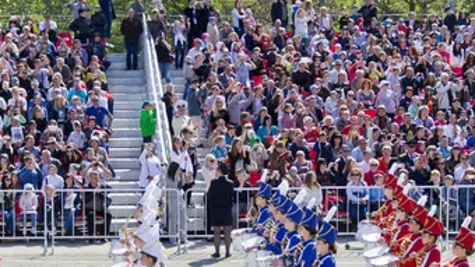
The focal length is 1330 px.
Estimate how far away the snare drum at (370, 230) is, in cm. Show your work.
Edges: (356, 231), (381, 230)
Actual size ≈ 36.8 cm
Size in pixels = sqrt((381 - 356)^2 + (231 - 230)^2) = 25 px
Distance from the camera = focal length * actual size / size in pixels = 1330 * 36.8 / 25 = 1957.8 cm
